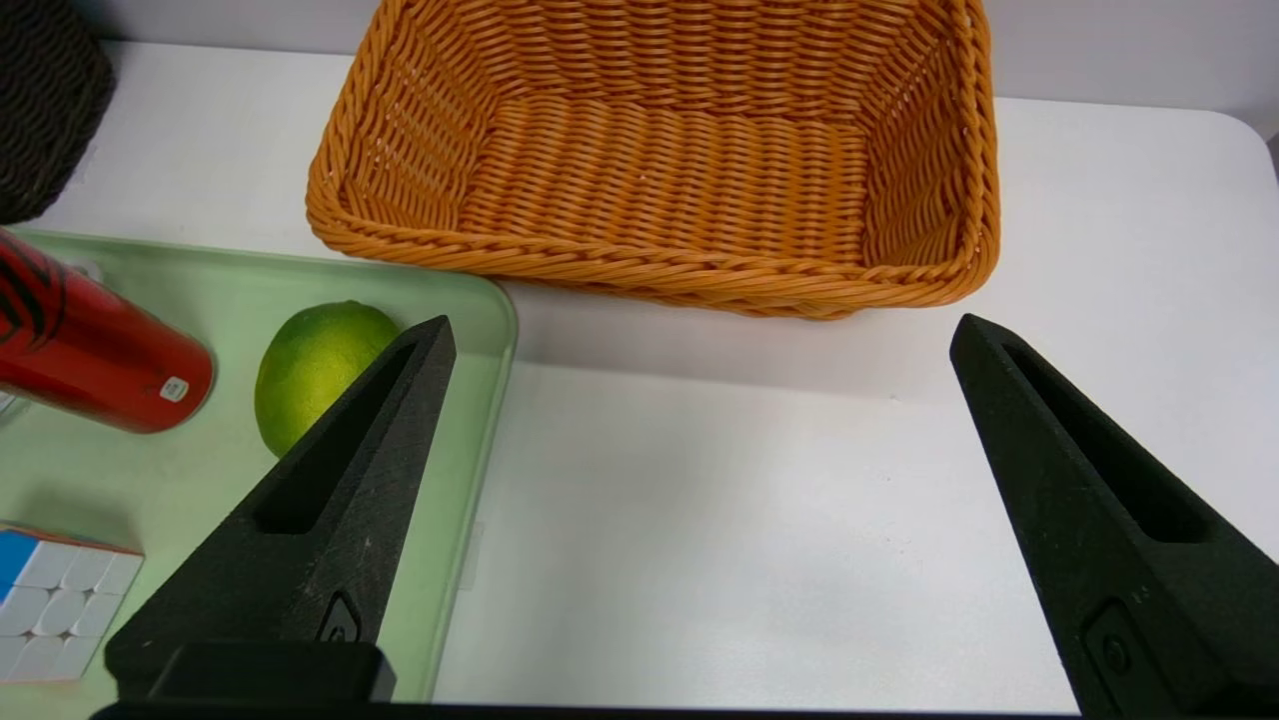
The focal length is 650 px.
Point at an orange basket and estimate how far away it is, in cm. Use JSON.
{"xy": [660, 170], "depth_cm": 37.4}
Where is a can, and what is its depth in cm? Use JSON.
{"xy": [90, 349], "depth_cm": 27.2}
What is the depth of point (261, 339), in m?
0.354
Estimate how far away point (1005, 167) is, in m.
0.378
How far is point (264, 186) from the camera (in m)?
0.399
